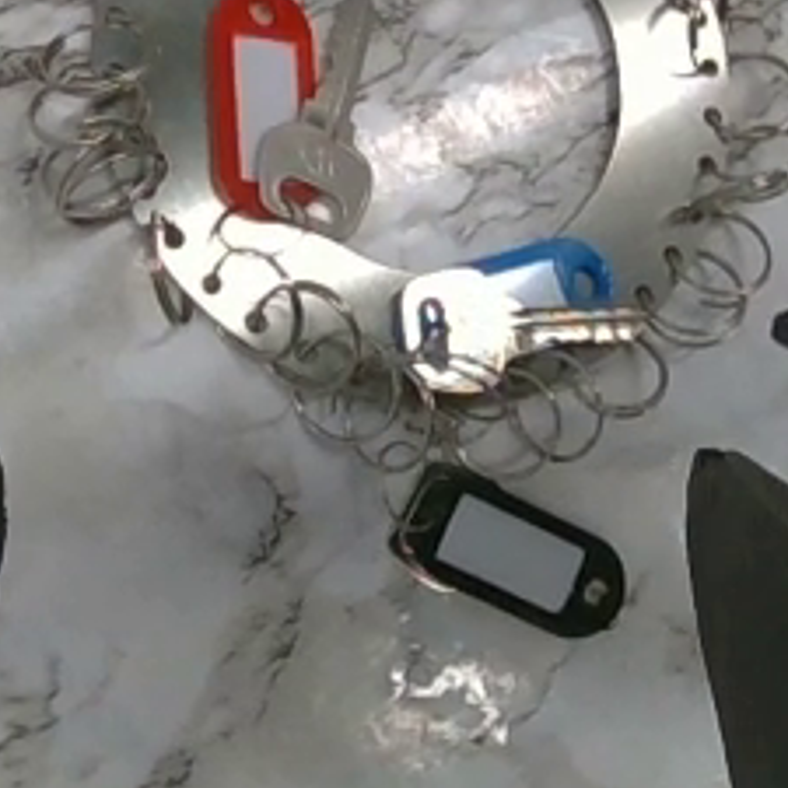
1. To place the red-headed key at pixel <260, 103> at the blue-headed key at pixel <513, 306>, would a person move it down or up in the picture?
down
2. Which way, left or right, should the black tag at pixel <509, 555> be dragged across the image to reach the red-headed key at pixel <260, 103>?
left
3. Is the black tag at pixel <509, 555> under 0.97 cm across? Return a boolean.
false
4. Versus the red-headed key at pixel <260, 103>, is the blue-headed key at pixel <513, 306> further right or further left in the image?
right
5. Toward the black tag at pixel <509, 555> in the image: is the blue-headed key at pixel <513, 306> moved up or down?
down
